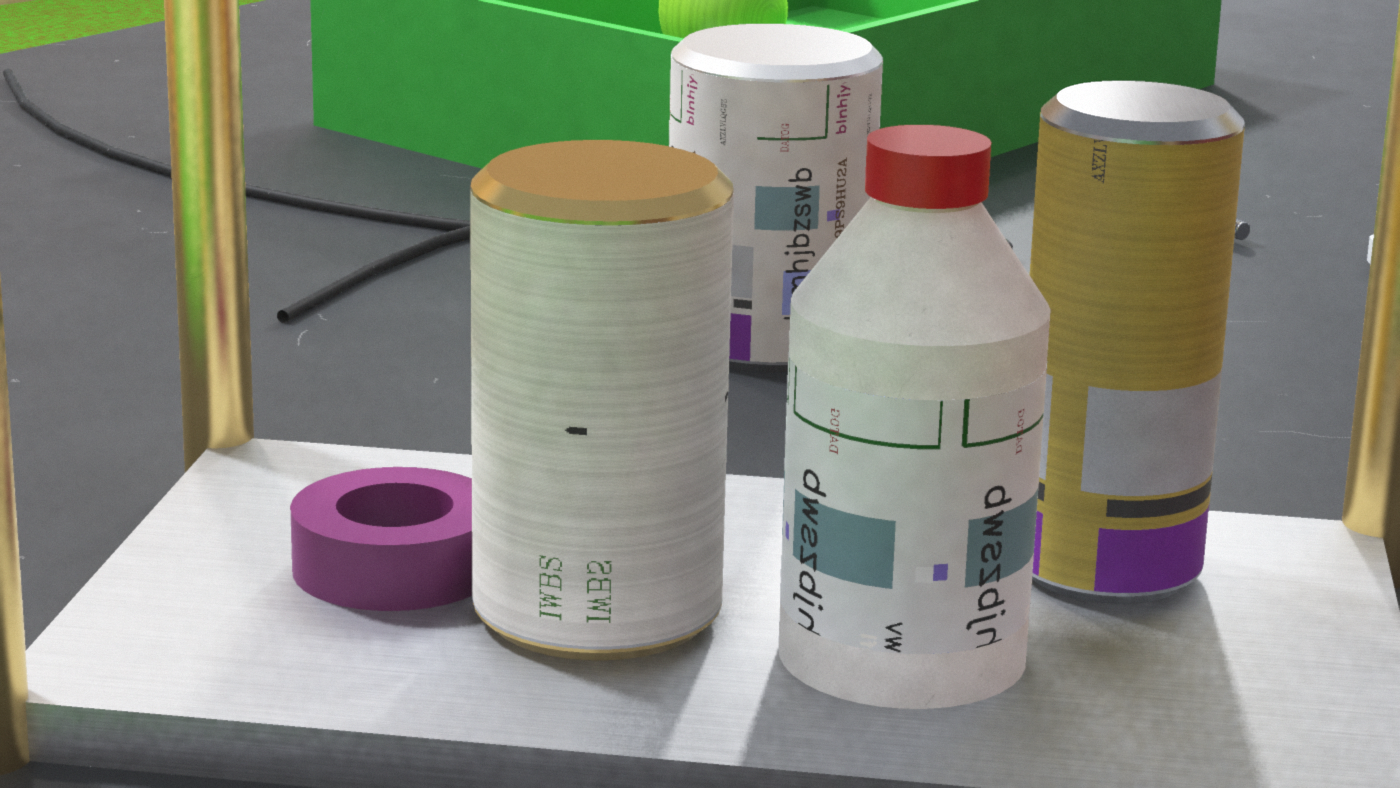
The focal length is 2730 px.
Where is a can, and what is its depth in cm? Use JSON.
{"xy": [777, 157], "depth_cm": 92.9}
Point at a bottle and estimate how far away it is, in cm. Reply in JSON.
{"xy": [913, 439], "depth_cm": 65.2}
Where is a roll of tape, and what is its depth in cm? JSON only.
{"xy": [384, 538], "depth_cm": 72.1}
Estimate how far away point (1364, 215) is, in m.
1.17
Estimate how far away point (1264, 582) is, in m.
0.76
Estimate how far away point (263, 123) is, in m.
1.27
